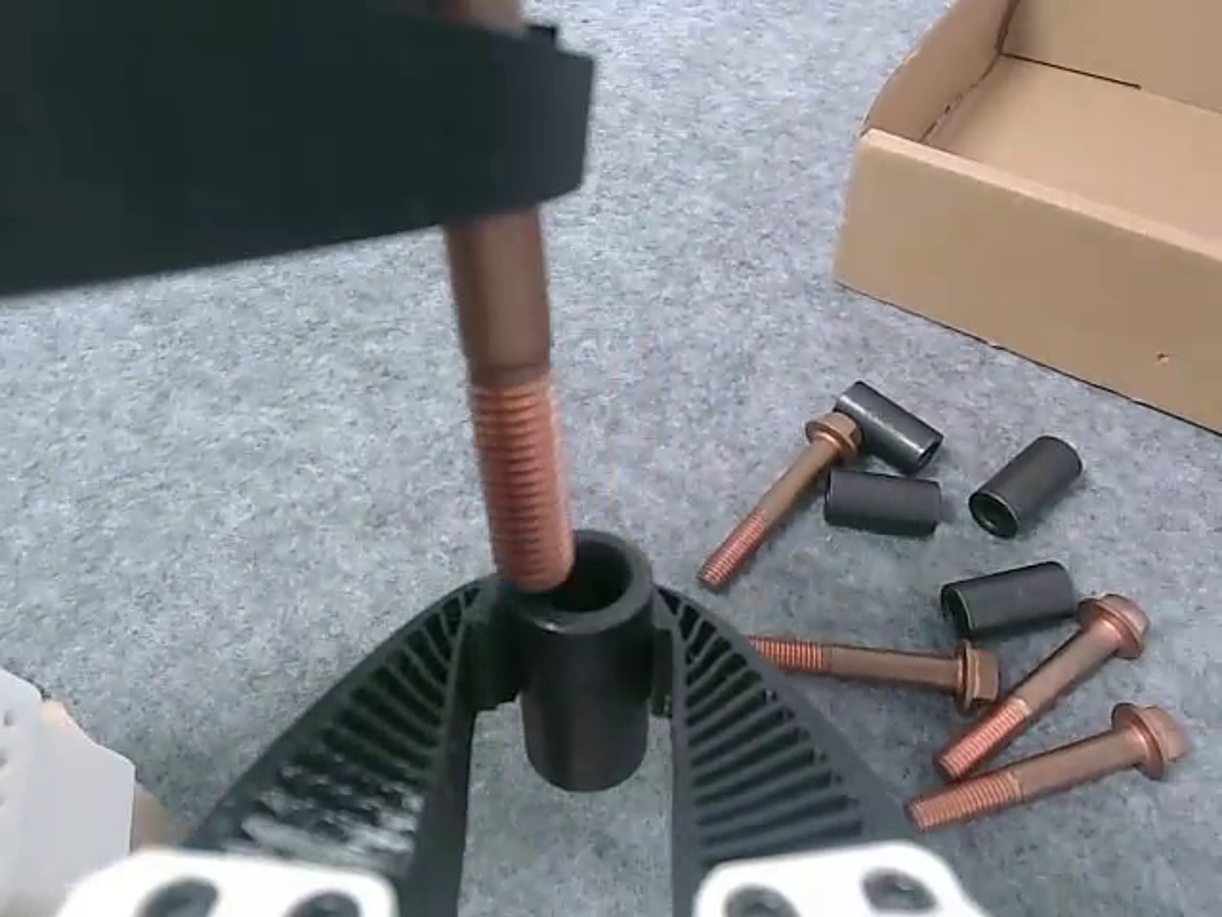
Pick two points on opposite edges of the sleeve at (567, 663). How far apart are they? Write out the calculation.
Real size ≈ 1.9 cm
Opposite edges: (517, 670), (653, 653)
Size in the image = √((653 − 517)² + (670 − 653)²) = 137 px
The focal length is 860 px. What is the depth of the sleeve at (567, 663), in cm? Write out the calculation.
Distance from the camera = focal length × real size ÷ size in the image = 860 × 1.9 ÷ 137 = 11.9 cm
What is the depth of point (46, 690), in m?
0.265
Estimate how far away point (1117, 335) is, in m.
0.287
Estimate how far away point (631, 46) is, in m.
0.445
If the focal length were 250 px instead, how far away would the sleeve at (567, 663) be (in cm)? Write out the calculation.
Distance from the camera = focal length × real size ÷ size in the image = 250 × 1.9 ÷ 137 = 3.5 cm
